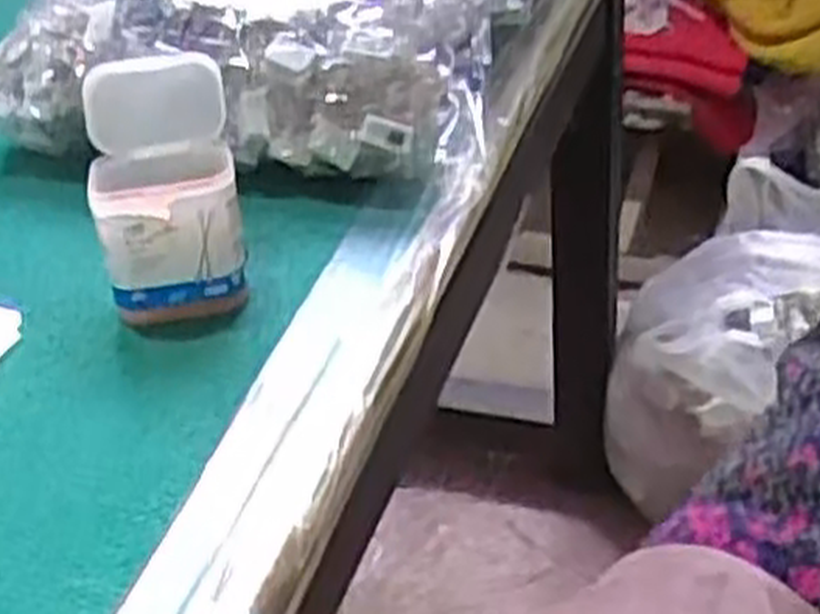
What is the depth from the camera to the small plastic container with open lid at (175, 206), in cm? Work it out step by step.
Edge pixels: (145, 57), (178, 323)
Actual span parallel to the image plane ≈ 12.5 cm
Apparent span = √((178 - 145)² + (323 - 57)²) = 268 px
Focal length ≈ 1170 px
Distance from the camera = focal length · actual span / apparent span = 1170 · 12.5 / 268 = 54.6 cm
